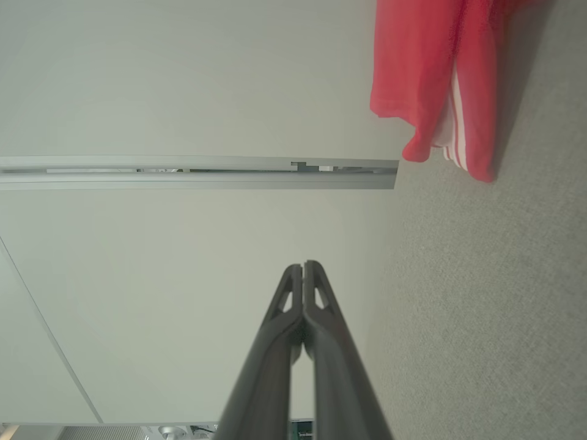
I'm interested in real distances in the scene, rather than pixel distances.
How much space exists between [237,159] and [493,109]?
574mm

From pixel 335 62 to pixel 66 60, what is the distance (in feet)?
1.784

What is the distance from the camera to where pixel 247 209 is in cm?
74.1

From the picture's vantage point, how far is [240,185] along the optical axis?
0.719m

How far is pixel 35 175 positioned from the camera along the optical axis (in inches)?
27.92

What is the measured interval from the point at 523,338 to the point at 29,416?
4.834ft

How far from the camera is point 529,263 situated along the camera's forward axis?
0.163 metres

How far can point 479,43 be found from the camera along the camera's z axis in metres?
0.171

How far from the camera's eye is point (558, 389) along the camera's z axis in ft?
0.457

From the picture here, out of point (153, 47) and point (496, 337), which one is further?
point (153, 47)

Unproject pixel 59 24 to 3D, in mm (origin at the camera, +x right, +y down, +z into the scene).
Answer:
(-458, -382, 610)

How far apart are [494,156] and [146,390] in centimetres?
112.2

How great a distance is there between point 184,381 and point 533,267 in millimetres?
1021

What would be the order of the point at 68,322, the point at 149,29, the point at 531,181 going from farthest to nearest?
the point at 68,322
the point at 149,29
the point at 531,181

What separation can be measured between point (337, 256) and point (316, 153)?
0.263 metres

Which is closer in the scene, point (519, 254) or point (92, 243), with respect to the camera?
point (519, 254)

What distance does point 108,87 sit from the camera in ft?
2.140

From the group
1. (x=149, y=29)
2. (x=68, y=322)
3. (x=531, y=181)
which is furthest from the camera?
(x=68, y=322)

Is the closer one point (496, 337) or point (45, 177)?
point (496, 337)

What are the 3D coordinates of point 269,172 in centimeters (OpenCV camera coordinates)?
(-5.5, -11.1, 71.1)

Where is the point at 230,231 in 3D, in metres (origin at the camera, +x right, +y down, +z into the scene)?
(-0.158, 0.028, 0.760)

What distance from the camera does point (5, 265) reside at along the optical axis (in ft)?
2.573

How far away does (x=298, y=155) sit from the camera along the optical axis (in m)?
0.688
